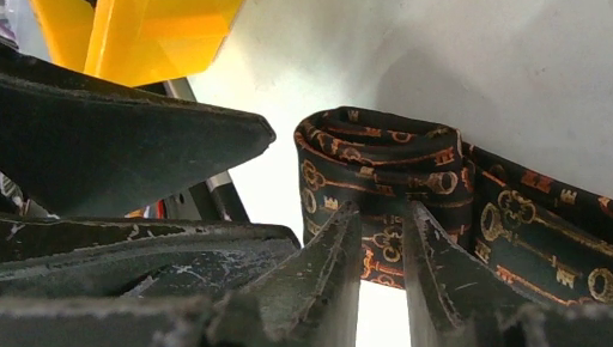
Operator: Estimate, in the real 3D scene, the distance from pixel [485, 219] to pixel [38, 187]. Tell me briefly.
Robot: The 3D distance between pixel [485, 219] and pixel [38, 187] comes to 144 millimetres.
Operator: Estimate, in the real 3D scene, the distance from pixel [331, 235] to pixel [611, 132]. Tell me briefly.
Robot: The 3D distance between pixel [331, 235] and pixel [611, 132] comes to 71 millimetres.
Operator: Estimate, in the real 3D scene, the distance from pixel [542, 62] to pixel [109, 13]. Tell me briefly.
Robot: The 3D distance between pixel [542, 62] and pixel [109, 13] comes to 140 millimetres.
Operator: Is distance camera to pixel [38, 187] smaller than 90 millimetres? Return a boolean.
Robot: False
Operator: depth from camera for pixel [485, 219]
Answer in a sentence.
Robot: In this image, the depth of pixel [485, 219] is roughly 140 millimetres.
